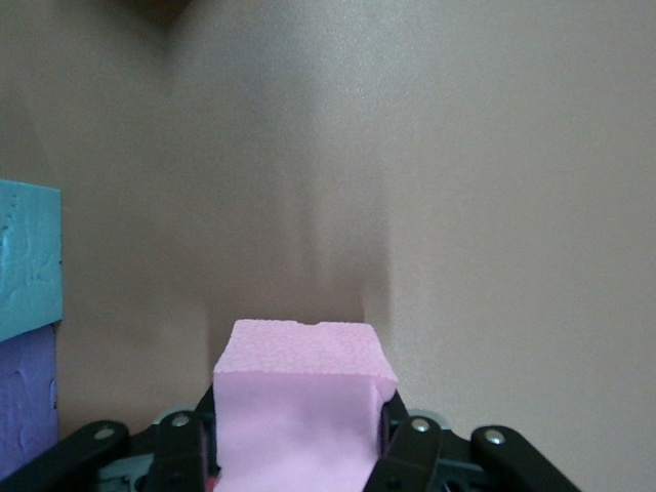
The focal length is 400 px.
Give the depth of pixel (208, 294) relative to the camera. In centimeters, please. 18.1 cm
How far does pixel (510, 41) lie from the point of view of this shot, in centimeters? 18.8 cm
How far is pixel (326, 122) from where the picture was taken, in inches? 7.2 in
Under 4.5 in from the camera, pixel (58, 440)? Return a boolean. False
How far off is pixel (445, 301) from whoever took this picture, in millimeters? 190 mm
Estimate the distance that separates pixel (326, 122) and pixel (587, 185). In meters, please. 0.132 m
